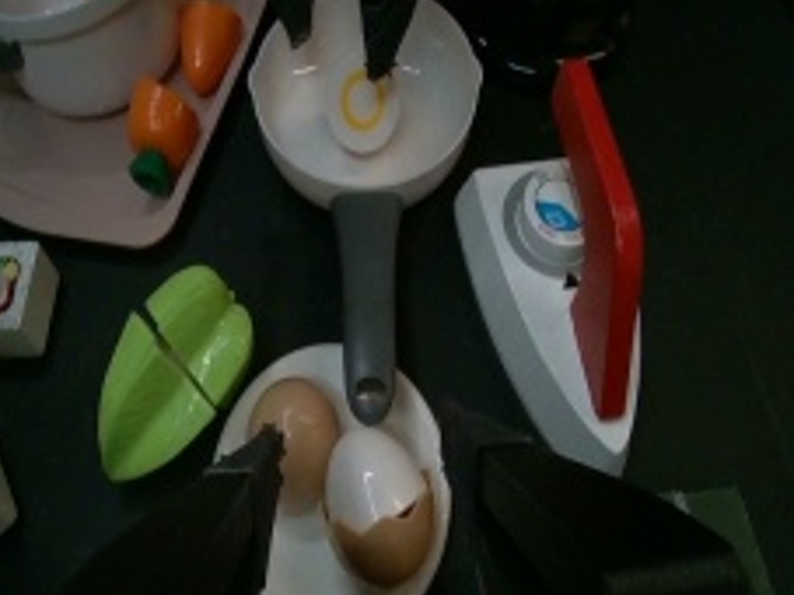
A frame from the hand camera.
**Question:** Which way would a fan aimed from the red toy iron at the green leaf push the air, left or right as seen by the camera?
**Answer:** left

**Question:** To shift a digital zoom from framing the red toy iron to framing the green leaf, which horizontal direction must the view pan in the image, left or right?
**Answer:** left

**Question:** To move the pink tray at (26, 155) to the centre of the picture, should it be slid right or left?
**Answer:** right

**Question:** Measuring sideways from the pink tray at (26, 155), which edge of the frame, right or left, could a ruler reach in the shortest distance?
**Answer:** left

